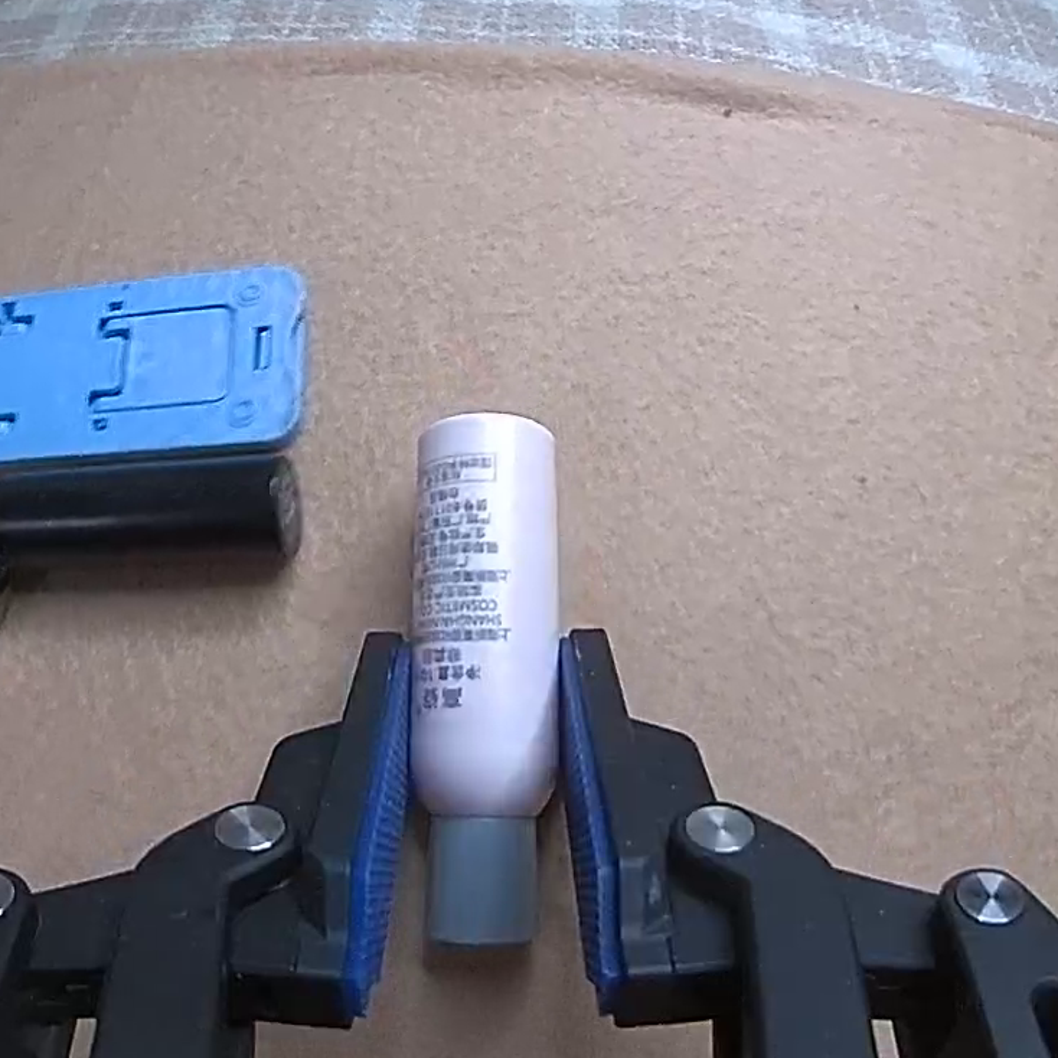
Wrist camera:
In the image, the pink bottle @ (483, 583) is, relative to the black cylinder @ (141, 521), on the right.
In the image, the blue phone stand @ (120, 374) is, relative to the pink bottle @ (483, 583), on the left.
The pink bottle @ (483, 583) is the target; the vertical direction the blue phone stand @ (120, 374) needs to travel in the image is down.
